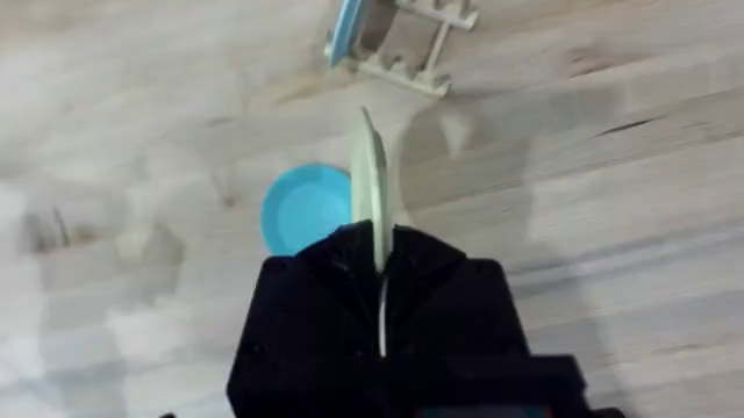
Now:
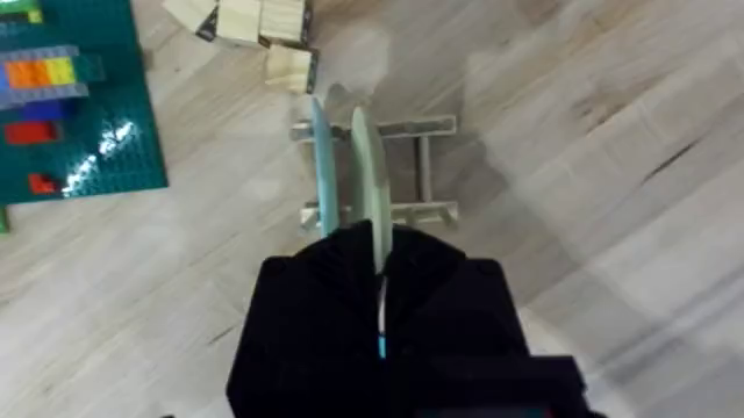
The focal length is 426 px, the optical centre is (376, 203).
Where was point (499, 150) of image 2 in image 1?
[499, 61]
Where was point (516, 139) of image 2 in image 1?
[515, 58]
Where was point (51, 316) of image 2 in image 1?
[100, 47]
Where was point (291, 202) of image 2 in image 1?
[323, 34]
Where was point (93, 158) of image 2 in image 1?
out of view
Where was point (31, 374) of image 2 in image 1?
[62, 88]
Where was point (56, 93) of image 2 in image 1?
out of view
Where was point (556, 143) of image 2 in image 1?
[545, 74]
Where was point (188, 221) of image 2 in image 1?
[239, 16]
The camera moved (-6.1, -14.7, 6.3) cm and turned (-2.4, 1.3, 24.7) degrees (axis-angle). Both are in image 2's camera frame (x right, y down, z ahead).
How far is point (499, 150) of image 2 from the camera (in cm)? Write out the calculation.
Match in image 1: (499, 61)
Lens distortion: small
With the camera's turn undone = (499, 61) rotated by (2.4, -1.3, -24.7) degrees = (416, 5)
Parallax in y = 5 − 150 = -145 px
Pixels from centre = 5 − 203 = -198 px
Depth = (focal length × move down − pixels from centre × move ahead) ÷ parallax = (426 × (-14.7) − (-198) × 6.3) ÷ (-145) = (-6262.2 − (-1247.4)) ÷ (-145) = -5014.8 ÷ (-145) = 34.6 cm
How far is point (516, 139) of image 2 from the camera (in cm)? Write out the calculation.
Match in image 1: (515, 58)
Lens distortion: small
With the camera's turn undone = (515, 58) rotated by (2.4, -1.3, -24.7) degrees = (429, -5)
Parallax in y = -5 − 139 = -144 px
Pixels from centre = -5 − 203 = -208 px
Depth = (focal length × move down − pixels from centre × move ahead) ÷ parallax = (426 × (-14.7) − (-208) × 6.3) ÷ (-144) = (-6262.2 − (-1310.4)) ÷ (-144) = -4951.8 ÷ (-144) = 34.4 cm
